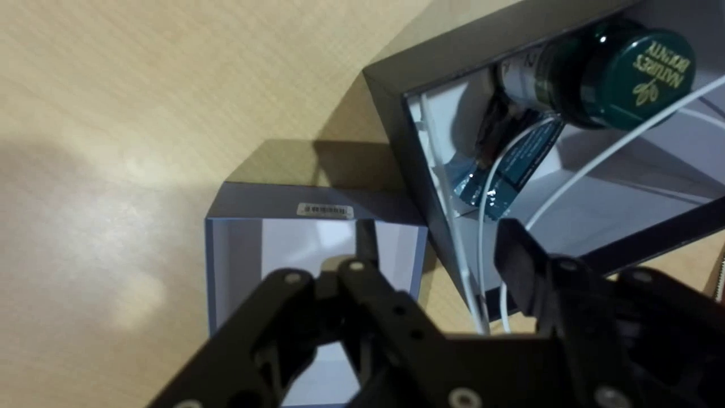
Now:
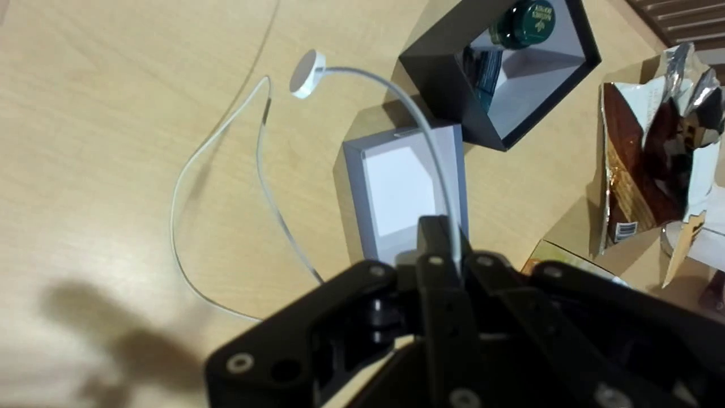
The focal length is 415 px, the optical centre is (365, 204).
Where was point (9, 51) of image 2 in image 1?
out of view
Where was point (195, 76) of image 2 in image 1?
out of view
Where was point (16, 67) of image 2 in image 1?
out of view
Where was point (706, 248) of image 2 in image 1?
out of view
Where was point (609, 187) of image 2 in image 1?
hidden
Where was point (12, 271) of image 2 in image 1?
out of view
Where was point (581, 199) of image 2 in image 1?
hidden
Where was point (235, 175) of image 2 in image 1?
[11, 178]
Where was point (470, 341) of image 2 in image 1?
on the gripper
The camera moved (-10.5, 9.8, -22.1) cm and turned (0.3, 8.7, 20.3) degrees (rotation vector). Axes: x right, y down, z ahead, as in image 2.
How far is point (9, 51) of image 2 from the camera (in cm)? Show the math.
In image 1: out of view, so can't triangulate
Estimated depth ≈ 33.6 cm
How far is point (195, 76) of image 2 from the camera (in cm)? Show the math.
In image 1: out of view, so can't triangulate
Estimated depth ≈ 39.5 cm
